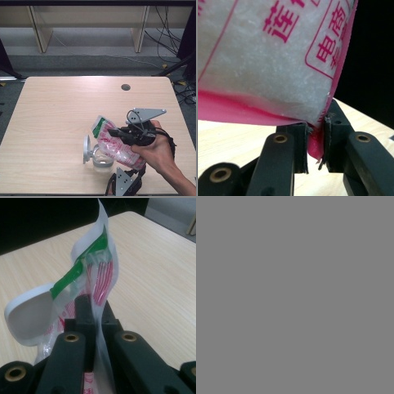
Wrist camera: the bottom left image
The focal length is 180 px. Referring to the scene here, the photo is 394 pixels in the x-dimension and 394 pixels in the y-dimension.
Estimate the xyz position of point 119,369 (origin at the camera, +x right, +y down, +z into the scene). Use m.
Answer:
(0.008, 0.028, 0.070)

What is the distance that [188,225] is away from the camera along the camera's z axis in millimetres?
1821

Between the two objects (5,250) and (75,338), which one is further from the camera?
(5,250)

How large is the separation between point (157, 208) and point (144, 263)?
6.335 ft

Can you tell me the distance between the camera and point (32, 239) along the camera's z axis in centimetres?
109.0

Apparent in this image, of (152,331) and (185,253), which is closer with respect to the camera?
(152,331)

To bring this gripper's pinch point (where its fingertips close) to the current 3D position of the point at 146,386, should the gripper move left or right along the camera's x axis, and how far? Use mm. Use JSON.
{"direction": "right", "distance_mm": 21}

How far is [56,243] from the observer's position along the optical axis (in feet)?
1.723

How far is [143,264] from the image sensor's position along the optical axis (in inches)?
18.74

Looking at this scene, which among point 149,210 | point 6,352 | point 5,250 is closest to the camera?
point 6,352

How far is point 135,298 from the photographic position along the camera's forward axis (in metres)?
0.402

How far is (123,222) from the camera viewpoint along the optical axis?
0.611m

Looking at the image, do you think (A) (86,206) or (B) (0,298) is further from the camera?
(A) (86,206)

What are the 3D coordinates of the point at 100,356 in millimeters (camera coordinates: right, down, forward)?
(1, 26, 77)

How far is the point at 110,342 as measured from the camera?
3.15 inches

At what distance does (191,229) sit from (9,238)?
1533 millimetres

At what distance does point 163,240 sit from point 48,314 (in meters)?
0.469

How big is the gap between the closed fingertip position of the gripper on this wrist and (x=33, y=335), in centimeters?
11.5

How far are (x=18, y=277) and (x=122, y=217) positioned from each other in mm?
422

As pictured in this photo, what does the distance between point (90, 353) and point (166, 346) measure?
0.287m

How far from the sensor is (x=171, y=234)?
573mm

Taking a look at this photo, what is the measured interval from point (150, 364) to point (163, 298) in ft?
1.205

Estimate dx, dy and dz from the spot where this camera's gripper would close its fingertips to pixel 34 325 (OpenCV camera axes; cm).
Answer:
(-6.3, 2.7, 7.8)

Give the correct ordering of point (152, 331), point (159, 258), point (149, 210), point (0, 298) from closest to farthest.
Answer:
point (152, 331), point (0, 298), point (159, 258), point (149, 210)

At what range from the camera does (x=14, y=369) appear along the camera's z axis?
0.055 metres

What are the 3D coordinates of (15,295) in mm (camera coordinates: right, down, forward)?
(-191, -1, 388)

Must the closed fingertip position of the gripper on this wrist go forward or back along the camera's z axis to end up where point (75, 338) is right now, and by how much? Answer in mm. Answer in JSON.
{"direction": "back", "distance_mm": 42}
